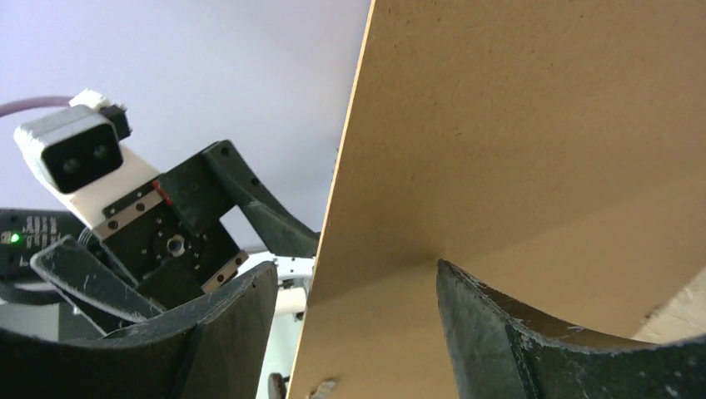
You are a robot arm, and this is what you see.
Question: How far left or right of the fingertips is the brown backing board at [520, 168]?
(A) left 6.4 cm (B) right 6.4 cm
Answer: (B) right 6.4 cm

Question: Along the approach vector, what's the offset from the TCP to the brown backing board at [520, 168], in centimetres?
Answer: 2.2 cm

